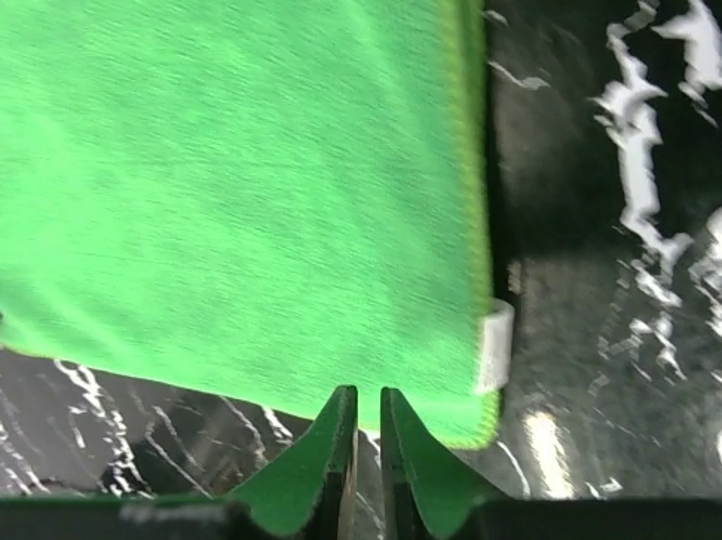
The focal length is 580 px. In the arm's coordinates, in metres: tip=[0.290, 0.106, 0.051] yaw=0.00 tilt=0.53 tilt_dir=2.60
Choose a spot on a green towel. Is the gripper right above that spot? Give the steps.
Green towel: at (190, 169)
Spot straight below the gripper: (421, 326)
Error right in the picture: about -0.078 m
Error up in the picture: about 0.038 m
Picture right, in the arm's axes = (cos(yaw), sin(yaw)) = (cos(0.00), sin(0.00)) = (1.000, 0.000)
Picture up, in the arm's axes = (-sin(yaw), cos(yaw)) = (0.000, 1.000)
Move = error right * picture right + error up * picture up = -0.078 * (1.000, 0.000) + 0.038 * (0.000, 1.000) = (-0.078, 0.038) m
Goal = tip + move = (0.290, 0.106) + (-0.078, 0.038) = (0.212, 0.144) m
Distance to move = sqrt((-0.078)^2 + 0.038^2) = 0.087 m
Lined up (within 0.02 m)? 0.087 >= 0.02, so no
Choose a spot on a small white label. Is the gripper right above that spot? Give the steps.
Small white label: at (492, 343)
Spot straight below the gripper: (421, 326)
Error right in the picture: about 0.021 m
Error up in the picture: about 0.000 m
Picture right, in the arm's axes = (cos(yaw), sin(yaw)) = (cos(0.00), sin(0.00)) = (1.000, 0.000)
Picture up, in the arm's axes = (-sin(yaw), cos(yaw)) = (0.000, 1.000)
Move = error right * picture right + error up * picture up = 0.021 * (1.000, 0.000) + 0.000 * (0.000, 1.000) = (0.021, 0.000) m
Goal = tip + move = (0.290, 0.106) + (0.021, 0.000) = (0.311, 0.106) m
Distance to move = sqrt(0.021^2 + 0.000^2) = 0.021 m
Lined up (within 0.02 m)? 0.021 >= 0.02, so no
